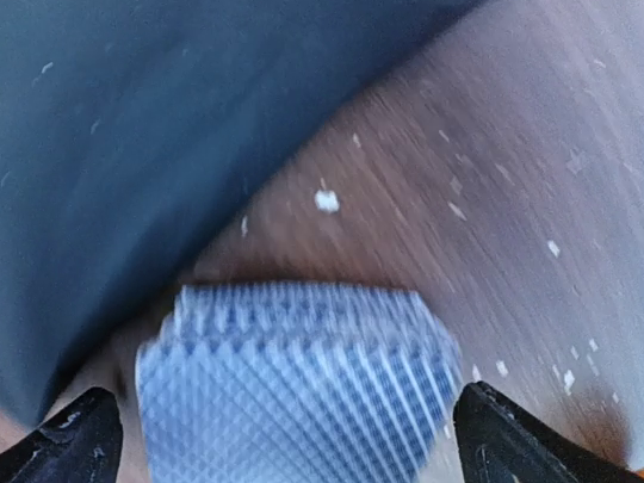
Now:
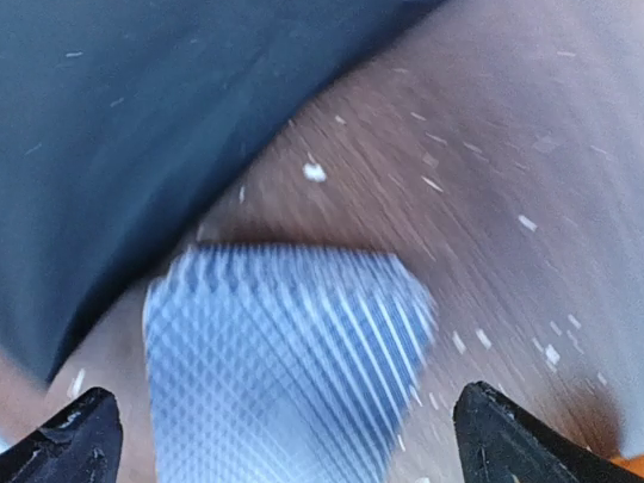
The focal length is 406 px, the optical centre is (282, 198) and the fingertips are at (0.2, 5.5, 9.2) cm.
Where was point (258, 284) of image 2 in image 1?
[265, 341]
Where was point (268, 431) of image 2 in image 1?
[275, 480]
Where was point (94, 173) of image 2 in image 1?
[74, 209]
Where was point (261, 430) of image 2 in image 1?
[267, 480]
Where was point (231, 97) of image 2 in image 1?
[232, 119]
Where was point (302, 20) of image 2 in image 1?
[314, 28]
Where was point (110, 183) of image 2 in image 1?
[92, 221]
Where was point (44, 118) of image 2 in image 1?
[16, 142]
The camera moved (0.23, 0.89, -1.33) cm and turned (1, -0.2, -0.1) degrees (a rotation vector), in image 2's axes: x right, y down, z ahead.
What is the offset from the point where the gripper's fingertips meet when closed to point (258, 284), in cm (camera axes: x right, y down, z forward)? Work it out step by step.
Match in image 1: (265, 341)
Lens distortion: small
With the camera's turn undone = (265, 341) rotated by (-1, 0.2, 0.1) degrees = (266, 349)
Parallax in y = 349 - 284 = 65 px
Pixels from centre = 349 - 198 = 151 px
Depth = (focal length * move down - pixels from centre * move ahead) / parallax = (406 * 0.89 - 151 * (-1.33)) / 65 = (361.34 - (-200.83)) / 65 = 562.17 / 65 = 8.6 cm
Right of the camera = (x - centre x) * depth / focal length = (258 - 282) * 8.6 / 406 = -0.5 cm
Down from the camera = (y - centre y) * depth / focal length = (284 - 198) * 8.6 / 406 = 1.8 cm
From the fingertips = (right, down, depth) - fingertips = (-0.5, 1.8, 8.6) - (0.2, 5.5, 9.2) = (-0.7, -3.7, -0.6) cm
Is that point where the fingertips would close? no
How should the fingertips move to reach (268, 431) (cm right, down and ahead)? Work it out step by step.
Match in image 1: (275, 480)
Lens distortion: too large to triangulate
Depth by eye ≈ 8.3 cm
Right of the camera ≈ -0.3 cm
Down from the camera ≈ 5.4 cm
From the fingertips = (right, down, depth) - fingertips = (-0.3, 5.4, 8.3) - (0.2, 5.5, 9.2) = (-0.5, -0.1, -0.9) cm
Is that point where the fingertips would close? yes
